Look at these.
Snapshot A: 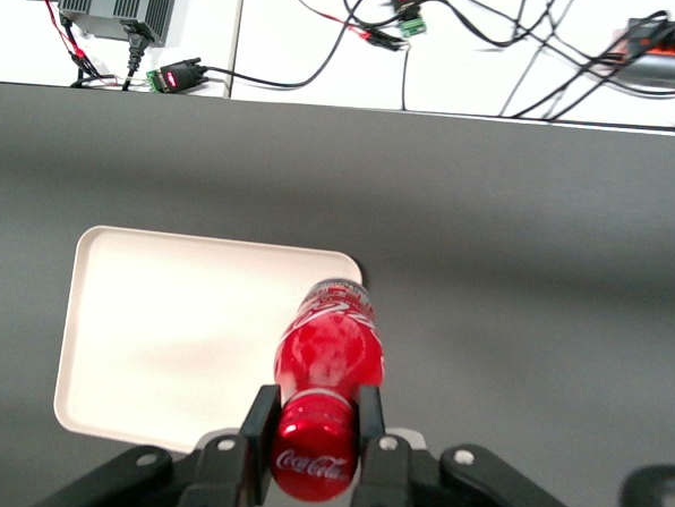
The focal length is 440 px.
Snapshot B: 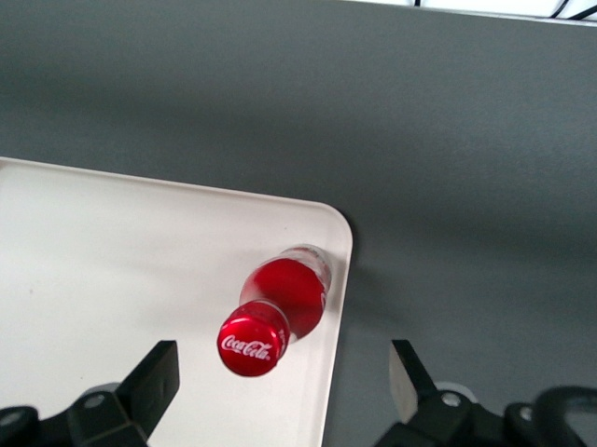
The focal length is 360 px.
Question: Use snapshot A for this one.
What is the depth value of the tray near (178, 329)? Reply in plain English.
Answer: From where the picture was taken, the tray near (178, 329) is about 21.3 inches away.

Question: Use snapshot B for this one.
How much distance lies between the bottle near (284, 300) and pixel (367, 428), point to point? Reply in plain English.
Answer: The direct distance between the bottle near (284, 300) and pixel (367, 428) works out to 8.0 inches.

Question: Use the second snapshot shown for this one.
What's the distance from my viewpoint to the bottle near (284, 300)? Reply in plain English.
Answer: Seen from the camera, the bottle near (284, 300) lies at a depth of 7.8 inches.

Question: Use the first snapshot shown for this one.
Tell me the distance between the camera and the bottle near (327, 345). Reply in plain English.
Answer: The bottle near (327, 345) has a depth from the camera of 6.5 inches.

